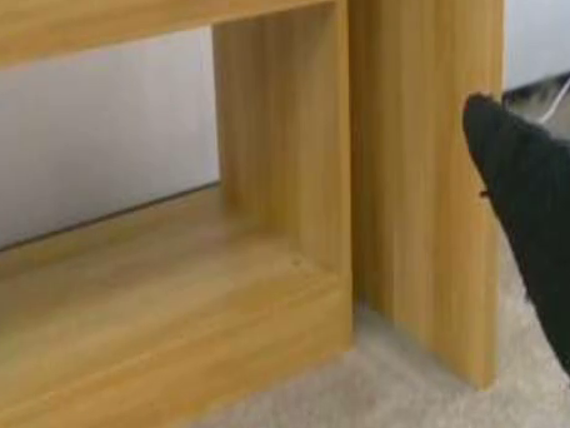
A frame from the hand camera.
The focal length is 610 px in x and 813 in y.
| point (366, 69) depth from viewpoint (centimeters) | 90.6 |
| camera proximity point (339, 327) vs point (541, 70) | point (339, 327) |
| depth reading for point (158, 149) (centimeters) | 127.4 |
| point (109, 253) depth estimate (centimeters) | 96.6 |
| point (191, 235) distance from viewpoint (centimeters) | 101.4 |
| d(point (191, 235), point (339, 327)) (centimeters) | 25.7 |
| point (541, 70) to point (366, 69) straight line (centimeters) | 120.4 |
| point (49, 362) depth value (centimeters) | 77.4 |
